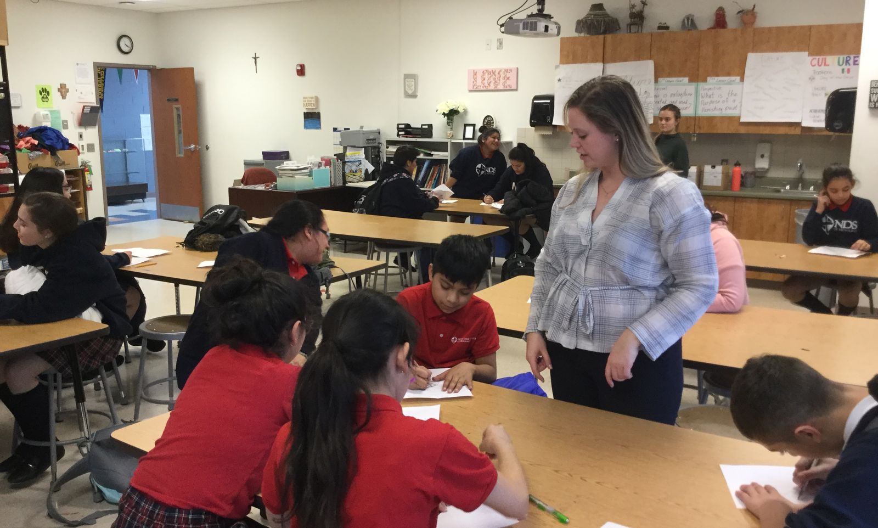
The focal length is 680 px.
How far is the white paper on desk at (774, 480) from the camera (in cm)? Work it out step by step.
Edges: (731, 497), (811, 497)
True span ≈ 17.0 cm
Apparent span = 811 - 731 = 80 px
Depth = focal length * true span / apparent span = 680 * 17.0 / 80 = 144.5 cm
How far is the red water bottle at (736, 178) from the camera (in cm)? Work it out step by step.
Edges: (738, 161), (735, 191)
True span ≈ 28.3 cm
Apparent span = sqrt((738 - 735)^2 + (191 - 161)^2) = 30 px
Depth = focal length * true span / apparent span = 680 * 28.3 / 30 = 641.5 cm
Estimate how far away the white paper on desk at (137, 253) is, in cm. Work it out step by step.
Edges: (112, 250), (168, 253)
True span ≈ 34.3 cm
Apparent span = sqrt((168 - 112)^2 + (253 - 250)^2) = 56 px
Depth = focal length * true span / apparent span = 680 * 34.3 / 56 = 416.5 cm
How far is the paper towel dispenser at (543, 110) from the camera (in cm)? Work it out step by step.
Edges: (542, 94), (542, 127)
True span ≈ 34.8 cm
Apparent span = 127 - 94 = 33 px
Depth = focal length * true span / apparent span = 680 * 34.8 / 33 = 717.1 cm
